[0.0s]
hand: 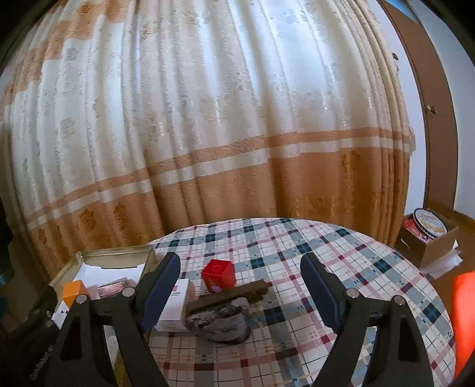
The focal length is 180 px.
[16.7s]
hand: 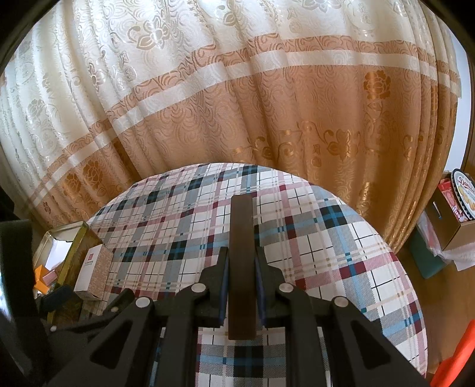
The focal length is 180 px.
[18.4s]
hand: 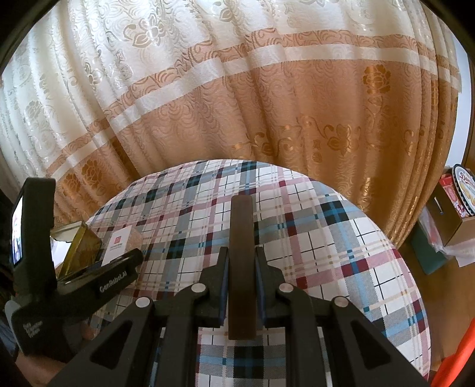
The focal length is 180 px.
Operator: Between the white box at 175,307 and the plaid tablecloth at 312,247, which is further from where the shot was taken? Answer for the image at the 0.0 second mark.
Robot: the plaid tablecloth
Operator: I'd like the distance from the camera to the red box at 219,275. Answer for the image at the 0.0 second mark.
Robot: 212 millimeters
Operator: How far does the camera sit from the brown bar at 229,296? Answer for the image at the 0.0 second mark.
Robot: 194 millimeters
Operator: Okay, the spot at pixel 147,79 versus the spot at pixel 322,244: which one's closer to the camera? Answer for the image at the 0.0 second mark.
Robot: the spot at pixel 322,244
